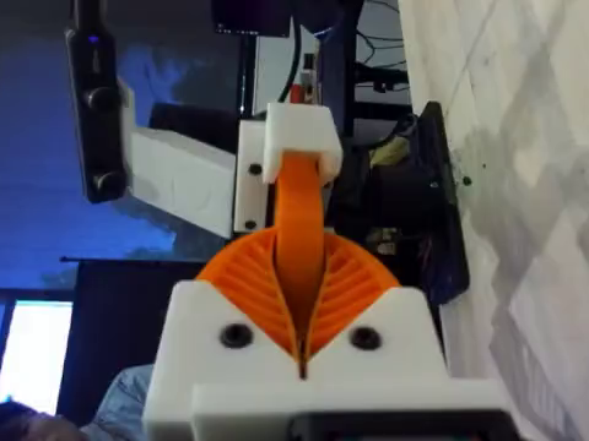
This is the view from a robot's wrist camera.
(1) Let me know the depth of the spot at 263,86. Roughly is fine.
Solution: 2.4 m
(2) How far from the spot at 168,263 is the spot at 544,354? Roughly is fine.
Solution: 1.8 m
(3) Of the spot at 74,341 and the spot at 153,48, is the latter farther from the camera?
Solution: yes
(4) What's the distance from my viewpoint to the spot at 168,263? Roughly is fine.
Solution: 1.9 m
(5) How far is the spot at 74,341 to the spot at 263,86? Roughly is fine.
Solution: 1.5 m
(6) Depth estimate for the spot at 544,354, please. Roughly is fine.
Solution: 0.3 m
